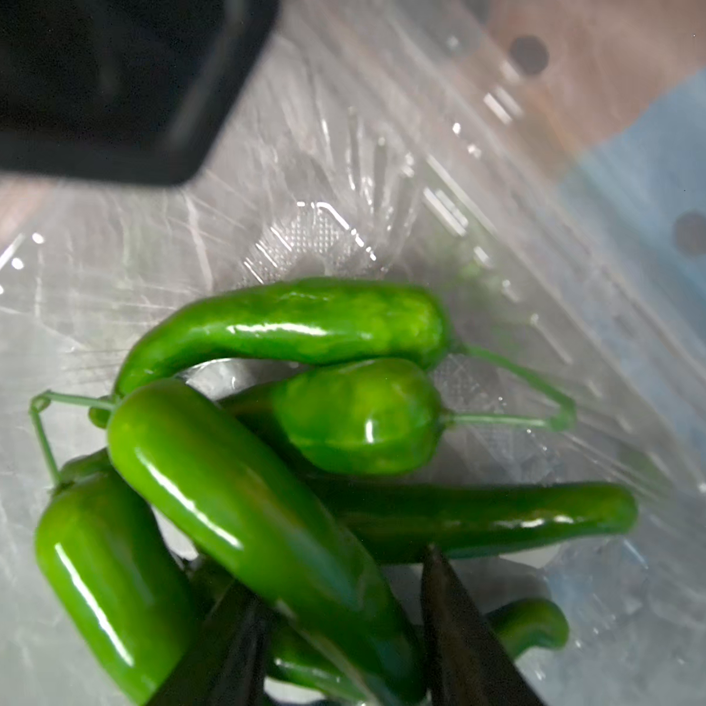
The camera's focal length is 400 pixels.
how much sideways and how much vertical for the gripper to target the container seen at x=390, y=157
a: right: 1.1 cm; up: 8.2 cm
b: right: 1.1 cm; down: 8.2 cm
a
How far should the end effector advance along its axis to be level with the container?
a: 2.8 cm
b: 1.4 cm
c: 11.4 cm
d: 5.6 cm
d
In order to align with the curved pepper seen at x=112, y=572, should the arm translate left or right?
a: right
b: left
b
How far away from the viewer does the curved pepper seen at x=112, y=572 sit?
a: 9.2 cm
b: 15.5 cm
a
